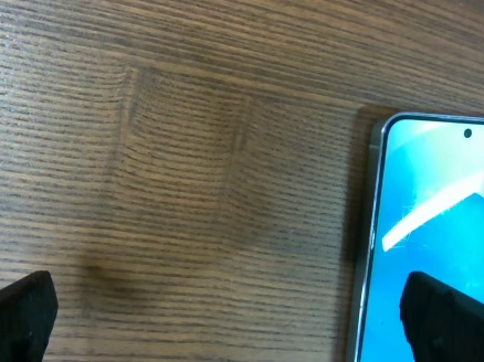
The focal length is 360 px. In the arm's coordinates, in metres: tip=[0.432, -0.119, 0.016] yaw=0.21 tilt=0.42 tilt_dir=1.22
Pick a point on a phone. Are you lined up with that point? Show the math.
Phone: at (454, 163)
Spot straight below the gripper: (211, 255)
Offset right in the image ≈ 0.089 m
Offset up in the image ≈ 0.031 m
Image right, in the arm's axes = (cos(yaw), sin(yaw)) = (cos(0.21), sin(0.21)) = (0.978, 0.208)
Image up, in the arm's axes = (-sin(yaw), cos(yaw)) = (-0.208, 0.978)
Move = offset right × image right + offset up × image up = 0.089 × (0.978, 0.208) + 0.031 × (-0.208, 0.978) = (0.081, 0.049) m
Goal = tip + move = (0.432, -0.119) + (0.081, 0.049) = (0.513, -0.070) m
Distance to move = √(0.081² + 0.049²) = 0.095 m
Lined up (within 0.02 m)? 0.095 ≥ 0.02, so no
